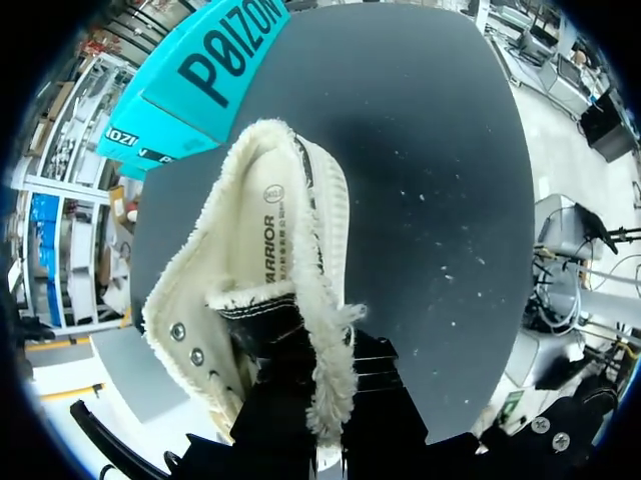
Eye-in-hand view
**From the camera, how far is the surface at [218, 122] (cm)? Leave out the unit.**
22.4

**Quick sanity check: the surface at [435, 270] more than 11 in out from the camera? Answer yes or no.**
No

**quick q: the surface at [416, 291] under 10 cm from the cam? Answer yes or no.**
No

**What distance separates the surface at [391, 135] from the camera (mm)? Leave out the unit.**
188

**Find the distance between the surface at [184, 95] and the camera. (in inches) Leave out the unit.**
6.2

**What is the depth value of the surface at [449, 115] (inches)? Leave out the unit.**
6.7

